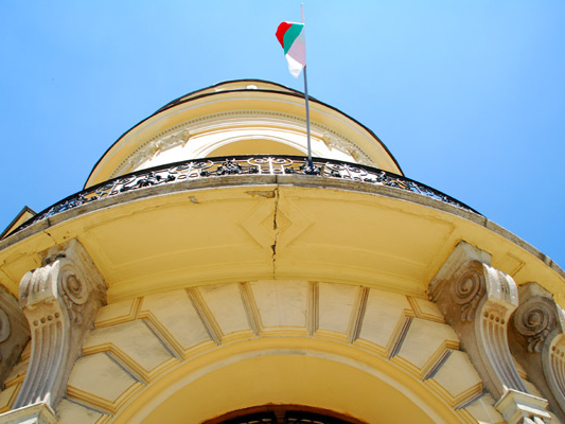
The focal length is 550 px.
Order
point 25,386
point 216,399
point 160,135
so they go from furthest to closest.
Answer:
point 160,135 > point 216,399 > point 25,386

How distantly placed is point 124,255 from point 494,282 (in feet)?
13.1

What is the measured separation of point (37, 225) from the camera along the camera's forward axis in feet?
19.1

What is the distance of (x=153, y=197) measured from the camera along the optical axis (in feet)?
19.2

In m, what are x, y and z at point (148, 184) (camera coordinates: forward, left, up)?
(6.45, 1.57, 0.32)

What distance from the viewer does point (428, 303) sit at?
634cm

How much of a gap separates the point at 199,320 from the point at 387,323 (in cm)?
203

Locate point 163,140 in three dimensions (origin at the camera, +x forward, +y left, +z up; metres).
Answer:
(11.50, 2.49, 1.50)

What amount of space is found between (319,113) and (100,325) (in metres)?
7.69

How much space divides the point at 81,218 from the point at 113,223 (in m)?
0.34

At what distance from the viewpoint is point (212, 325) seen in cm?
581

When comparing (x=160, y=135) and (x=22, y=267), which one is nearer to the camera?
(x=22, y=267)

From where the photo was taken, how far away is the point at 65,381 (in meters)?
5.07

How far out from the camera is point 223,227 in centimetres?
618

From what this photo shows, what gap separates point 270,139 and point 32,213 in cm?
568

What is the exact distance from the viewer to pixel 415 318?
238 inches

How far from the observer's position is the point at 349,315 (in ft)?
19.7

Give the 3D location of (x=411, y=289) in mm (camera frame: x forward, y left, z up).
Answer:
(6457, -1523, -917)

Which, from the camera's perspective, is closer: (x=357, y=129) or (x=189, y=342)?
(x=189, y=342)

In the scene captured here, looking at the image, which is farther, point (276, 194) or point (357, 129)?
point (357, 129)

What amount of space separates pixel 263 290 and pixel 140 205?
167 centimetres

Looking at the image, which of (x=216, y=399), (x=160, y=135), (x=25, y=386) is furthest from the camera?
(x=160, y=135)

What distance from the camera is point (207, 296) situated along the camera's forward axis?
618cm
